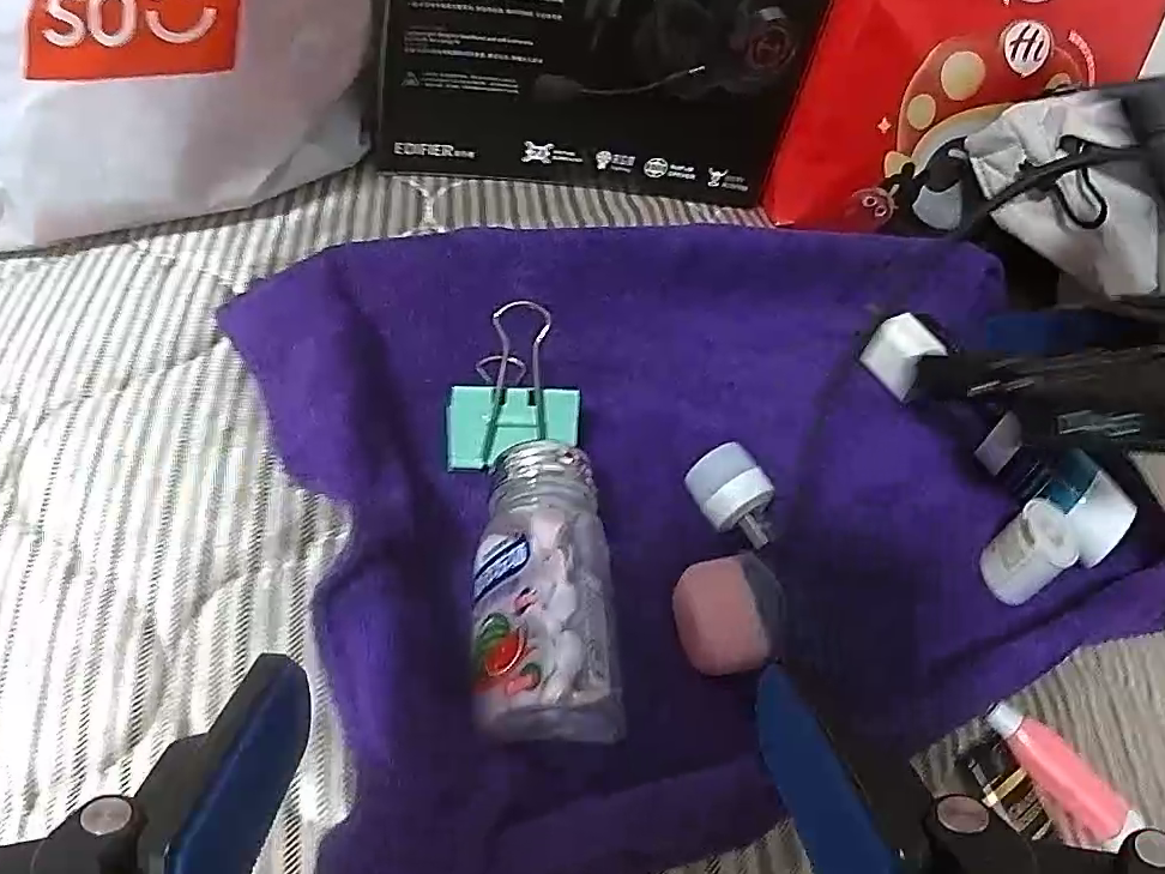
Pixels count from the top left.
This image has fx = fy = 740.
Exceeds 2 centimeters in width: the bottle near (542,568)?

yep

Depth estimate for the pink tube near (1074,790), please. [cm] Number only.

19

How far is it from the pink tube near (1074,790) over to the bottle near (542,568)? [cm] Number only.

20

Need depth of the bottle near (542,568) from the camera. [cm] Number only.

18

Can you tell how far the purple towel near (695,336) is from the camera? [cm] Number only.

30

